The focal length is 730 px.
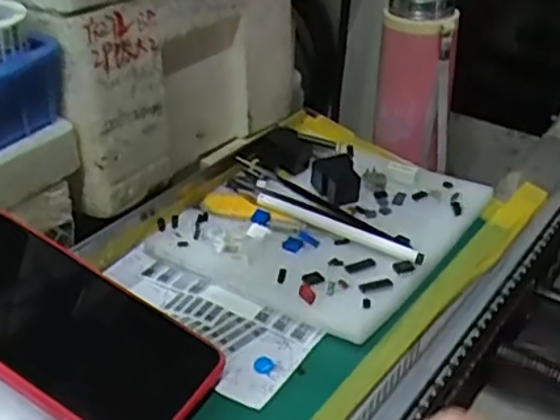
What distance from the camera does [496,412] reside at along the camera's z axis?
0.508 metres

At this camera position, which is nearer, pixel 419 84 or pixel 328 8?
pixel 419 84

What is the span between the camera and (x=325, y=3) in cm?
74.1

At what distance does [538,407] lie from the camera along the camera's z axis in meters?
0.506

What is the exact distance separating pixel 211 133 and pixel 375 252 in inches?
10.21

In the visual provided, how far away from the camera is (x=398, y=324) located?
400 millimetres

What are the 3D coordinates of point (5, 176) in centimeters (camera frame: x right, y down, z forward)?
(-18.1, -2.2, 48.0)

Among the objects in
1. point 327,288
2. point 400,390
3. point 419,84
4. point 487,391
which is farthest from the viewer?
point 419,84

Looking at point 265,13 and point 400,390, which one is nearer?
point 400,390

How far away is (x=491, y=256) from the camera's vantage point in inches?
18.27

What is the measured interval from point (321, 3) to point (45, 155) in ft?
1.174

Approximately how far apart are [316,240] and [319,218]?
0.015 meters

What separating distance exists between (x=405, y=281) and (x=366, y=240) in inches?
1.57

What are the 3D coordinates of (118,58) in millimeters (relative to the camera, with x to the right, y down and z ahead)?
(-114, -107, 515)

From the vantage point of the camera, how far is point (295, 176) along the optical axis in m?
0.530

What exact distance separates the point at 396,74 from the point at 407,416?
0.347m

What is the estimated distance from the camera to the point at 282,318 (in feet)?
1.325

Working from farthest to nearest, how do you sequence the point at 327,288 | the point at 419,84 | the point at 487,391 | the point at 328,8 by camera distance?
the point at 328,8 > the point at 419,84 > the point at 487,391 > the point at 327,288

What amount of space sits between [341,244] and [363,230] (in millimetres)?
17

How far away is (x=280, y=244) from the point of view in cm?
44.8

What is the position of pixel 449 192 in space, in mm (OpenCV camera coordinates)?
(115, -12, 498)

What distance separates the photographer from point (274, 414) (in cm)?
35.3
